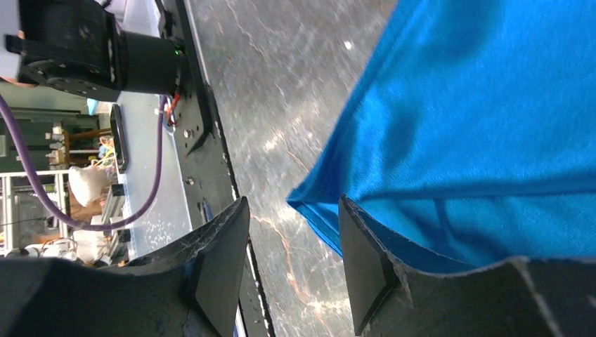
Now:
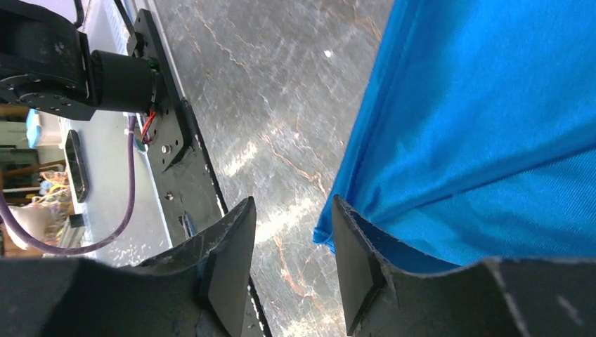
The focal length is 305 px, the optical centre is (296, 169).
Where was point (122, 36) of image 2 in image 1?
[155, 14]
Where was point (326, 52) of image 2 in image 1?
[346, 43]
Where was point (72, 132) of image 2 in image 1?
[115, 106]
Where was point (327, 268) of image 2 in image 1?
[331, 282]
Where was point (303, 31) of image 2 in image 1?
[324, 17]
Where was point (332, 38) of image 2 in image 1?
[353, 28]
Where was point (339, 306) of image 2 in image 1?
[341, 324]
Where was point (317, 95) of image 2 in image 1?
[333, 92]
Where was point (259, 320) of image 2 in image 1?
[265, 318]
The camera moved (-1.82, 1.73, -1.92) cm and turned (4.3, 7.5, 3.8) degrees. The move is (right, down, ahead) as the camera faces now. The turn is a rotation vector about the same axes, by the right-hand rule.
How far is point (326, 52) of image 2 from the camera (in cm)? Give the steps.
In image 1: (346, 43)
Lens distortion: small
With the camera's turn undone = (346, 43) rotated by (-4.3, -7.5, -3.8) degrees = (297, 69)
Shift in x = 297 - 326 = -29 px
Pixels from centre = 297 - 296 = 1 px
Depth = (focal length * move right - pixels from centre * move ahead) / shift = (305 * (-1.82) - 1 * (-1.92)) / (-29) = (-555.1 - (-1.92)) / (-29) = -553.18 / (-29) = 19.1 cm
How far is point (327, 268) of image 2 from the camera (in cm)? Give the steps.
In image 1: (331, 282)
Lens distortion: small
With the camera's turn undone = (331, 282) rotated by (-4.3, -7.5, -3.8) degrees = (300, 306)
Shift in y = 306 - 268 = 38 px
Pixels from centre = 306 - 169 = 137 px
Depth = (focal length * move down - pixels from centre * move ahead) / shift = (305 * 1.73 - 137 * (-1.92)) / 38 = (527.65 - (-263.04)) / 38 = 790.69 / 38 = 20.8 cm
